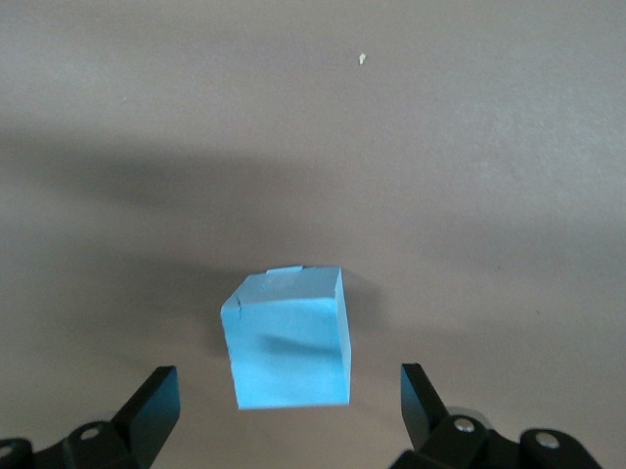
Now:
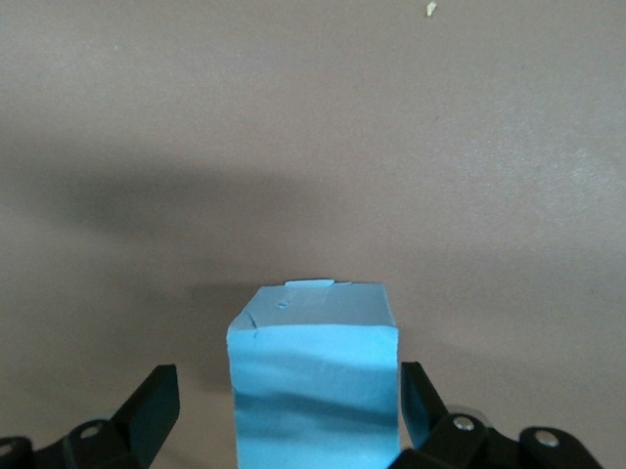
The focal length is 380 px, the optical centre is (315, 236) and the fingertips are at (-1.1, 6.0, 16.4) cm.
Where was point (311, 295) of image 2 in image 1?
[284, 279]
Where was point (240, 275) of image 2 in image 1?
[231, 265]
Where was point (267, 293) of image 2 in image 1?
[252, 280]
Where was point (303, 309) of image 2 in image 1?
[276, 289]
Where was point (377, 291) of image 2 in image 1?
[334, 273]
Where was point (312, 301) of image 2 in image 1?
[284, 283]
